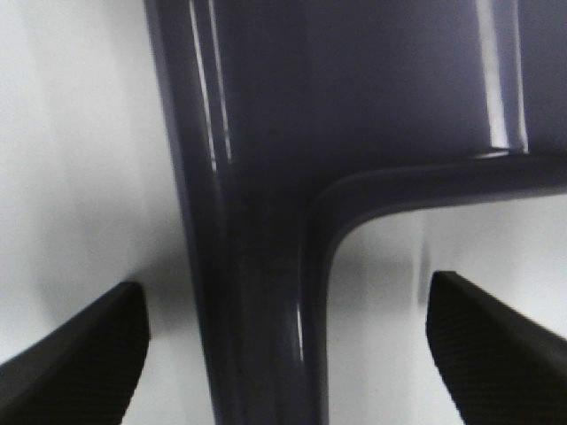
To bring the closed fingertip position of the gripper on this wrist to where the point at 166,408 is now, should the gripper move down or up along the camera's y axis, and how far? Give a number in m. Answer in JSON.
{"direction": "down", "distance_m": 0.041}

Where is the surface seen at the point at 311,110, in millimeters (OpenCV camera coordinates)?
(8, -23, 118)

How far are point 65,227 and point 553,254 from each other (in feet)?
0.491

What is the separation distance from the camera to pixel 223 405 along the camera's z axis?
14.7 centimetres

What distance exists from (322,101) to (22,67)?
76 mm

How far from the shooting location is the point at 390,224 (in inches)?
5.21

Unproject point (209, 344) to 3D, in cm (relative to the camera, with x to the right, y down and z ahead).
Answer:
(-2.3, 4.8, 13.9)

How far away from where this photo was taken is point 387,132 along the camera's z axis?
12.2cm

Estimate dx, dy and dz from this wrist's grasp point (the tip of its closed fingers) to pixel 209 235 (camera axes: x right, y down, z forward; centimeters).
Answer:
(-2.1, -1.9, 0.7)

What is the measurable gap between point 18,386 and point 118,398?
3.4cm

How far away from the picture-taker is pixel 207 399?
15.1 centimetres

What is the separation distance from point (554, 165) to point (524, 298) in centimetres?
4.7

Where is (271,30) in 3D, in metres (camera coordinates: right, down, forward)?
(-0.003, -0.040, 0.109)

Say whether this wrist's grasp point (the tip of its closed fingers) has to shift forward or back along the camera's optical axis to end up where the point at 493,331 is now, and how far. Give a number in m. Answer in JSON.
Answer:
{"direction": "back", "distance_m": 0.032}

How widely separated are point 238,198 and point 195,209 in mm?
13

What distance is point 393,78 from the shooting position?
0.385ft

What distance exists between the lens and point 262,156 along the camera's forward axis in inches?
4.77

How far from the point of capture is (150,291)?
13.4 centimetres

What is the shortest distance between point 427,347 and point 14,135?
141mm

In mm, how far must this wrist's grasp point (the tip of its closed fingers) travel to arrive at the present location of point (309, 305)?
20

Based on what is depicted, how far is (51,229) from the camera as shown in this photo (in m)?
0.126

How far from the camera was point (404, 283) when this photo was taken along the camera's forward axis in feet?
0.462
